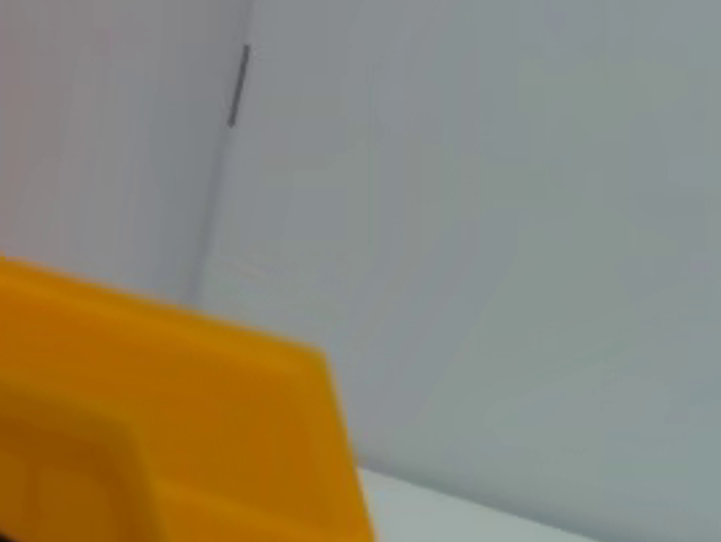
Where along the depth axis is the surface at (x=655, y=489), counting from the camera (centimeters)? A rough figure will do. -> The depth is 84 cm.
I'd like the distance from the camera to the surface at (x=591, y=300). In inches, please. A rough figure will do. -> Roughly 33 in from the viewpoint.
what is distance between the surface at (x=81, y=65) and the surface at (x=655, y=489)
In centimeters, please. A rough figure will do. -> Estimated: 36 cm.
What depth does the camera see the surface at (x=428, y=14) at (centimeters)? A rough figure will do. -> The camera is 86 cm from the surface at (x=428, y=14).
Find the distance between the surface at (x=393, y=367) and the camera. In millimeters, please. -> It's 880 mm away.
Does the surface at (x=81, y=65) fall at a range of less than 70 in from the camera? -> Yes.
